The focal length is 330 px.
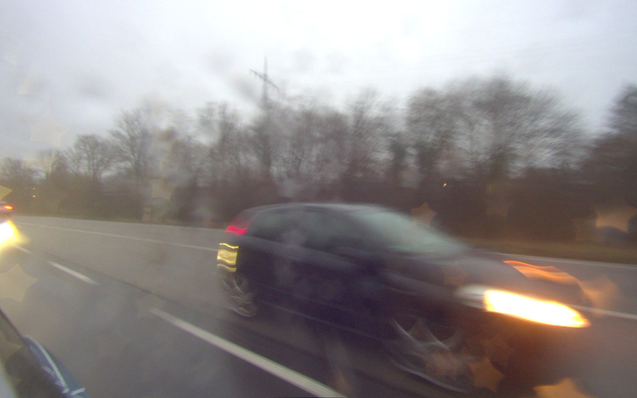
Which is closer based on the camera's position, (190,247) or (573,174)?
(190,247)

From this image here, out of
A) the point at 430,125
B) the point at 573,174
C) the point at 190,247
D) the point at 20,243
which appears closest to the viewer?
the point at 190,247

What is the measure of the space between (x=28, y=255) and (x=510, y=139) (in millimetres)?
19940

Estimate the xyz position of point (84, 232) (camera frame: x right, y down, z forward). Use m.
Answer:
(-11.68, 1.74, 16.88)

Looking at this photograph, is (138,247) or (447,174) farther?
(447,174)

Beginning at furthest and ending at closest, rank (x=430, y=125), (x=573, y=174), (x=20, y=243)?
(x=430, y=125) → (x=573, y=174) → (x=20, y=243)

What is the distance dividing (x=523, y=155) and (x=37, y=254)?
848 inches

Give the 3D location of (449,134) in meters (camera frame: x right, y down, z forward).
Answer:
(10.94, -4.99, 26.63)

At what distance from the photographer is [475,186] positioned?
47.3ft

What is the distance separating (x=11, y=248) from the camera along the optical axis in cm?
1130

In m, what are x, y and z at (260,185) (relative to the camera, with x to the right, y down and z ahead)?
(-3.90, -0.91, 24.62)

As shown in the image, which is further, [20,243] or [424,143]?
[424,143]

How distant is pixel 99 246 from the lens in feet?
37.5

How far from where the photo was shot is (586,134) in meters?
16.2

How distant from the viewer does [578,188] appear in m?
15.2

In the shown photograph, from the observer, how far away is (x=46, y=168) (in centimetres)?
7408

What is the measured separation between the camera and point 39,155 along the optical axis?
7278 centimetres

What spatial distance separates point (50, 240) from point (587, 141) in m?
22.4

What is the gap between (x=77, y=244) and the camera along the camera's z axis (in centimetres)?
1218

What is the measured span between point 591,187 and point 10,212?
4814 centimetres

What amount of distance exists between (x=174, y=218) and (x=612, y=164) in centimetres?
2825

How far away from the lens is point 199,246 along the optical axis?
35.8ft

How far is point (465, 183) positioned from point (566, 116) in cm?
2629
